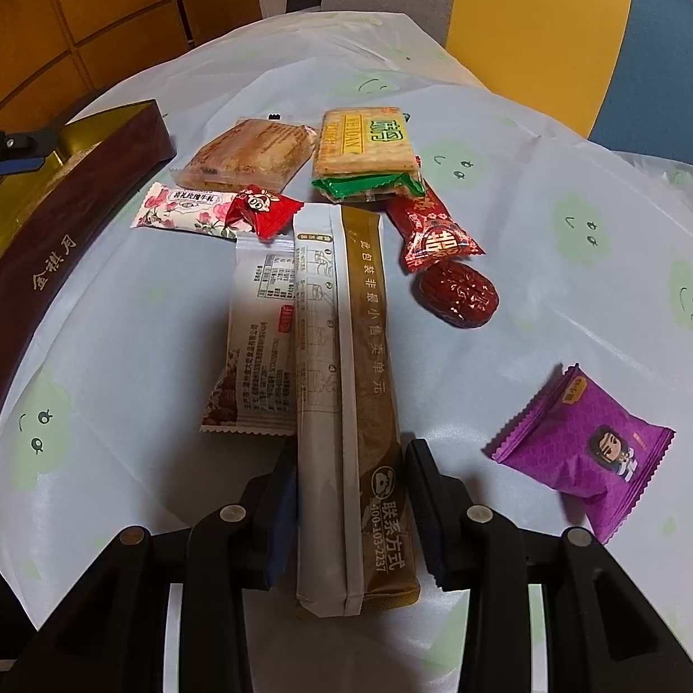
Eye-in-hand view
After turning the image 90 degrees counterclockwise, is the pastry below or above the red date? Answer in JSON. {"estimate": "below"}
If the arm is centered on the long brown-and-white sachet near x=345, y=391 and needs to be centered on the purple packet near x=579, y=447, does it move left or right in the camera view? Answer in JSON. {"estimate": "right"}
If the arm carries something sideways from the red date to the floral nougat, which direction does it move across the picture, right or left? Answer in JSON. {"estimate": "left"}
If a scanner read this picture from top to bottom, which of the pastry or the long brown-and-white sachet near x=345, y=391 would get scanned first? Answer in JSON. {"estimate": "the pastry"}
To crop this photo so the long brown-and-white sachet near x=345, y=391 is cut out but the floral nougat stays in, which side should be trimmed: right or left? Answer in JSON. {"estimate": "right"}
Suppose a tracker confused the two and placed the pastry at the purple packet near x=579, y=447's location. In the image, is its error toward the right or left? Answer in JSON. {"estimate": "right"}
